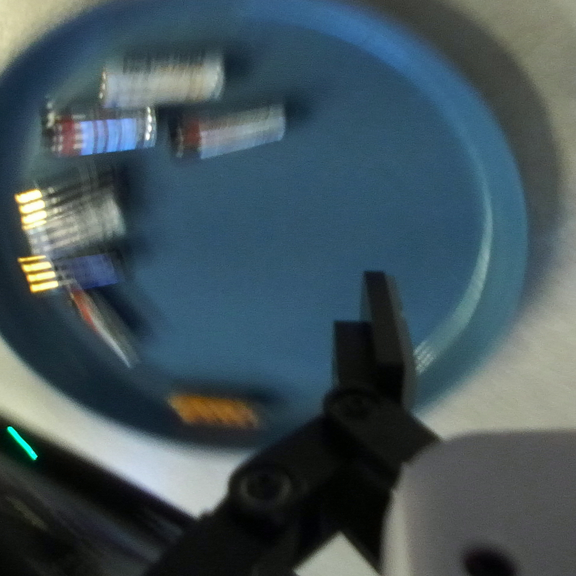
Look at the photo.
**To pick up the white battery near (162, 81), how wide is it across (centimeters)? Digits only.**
1.8

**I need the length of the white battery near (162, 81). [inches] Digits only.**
1.9

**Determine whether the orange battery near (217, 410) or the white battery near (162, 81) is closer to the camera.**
white battery

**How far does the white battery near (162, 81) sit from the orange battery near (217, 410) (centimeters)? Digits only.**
17.9

